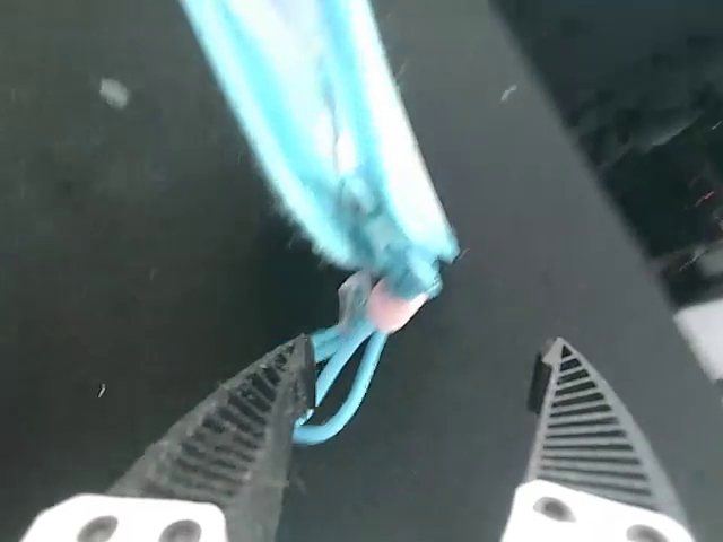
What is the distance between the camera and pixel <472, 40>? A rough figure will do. Roughly 39 centimetres.
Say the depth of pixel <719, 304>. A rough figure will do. Roughly 124 centimetres.
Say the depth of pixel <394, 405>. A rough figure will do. Roughly 26 centimetres.
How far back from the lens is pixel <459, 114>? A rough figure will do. Roughly 35 centimetres.
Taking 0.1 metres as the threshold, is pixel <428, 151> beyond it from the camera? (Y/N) Y.
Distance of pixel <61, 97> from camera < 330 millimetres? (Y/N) Y.
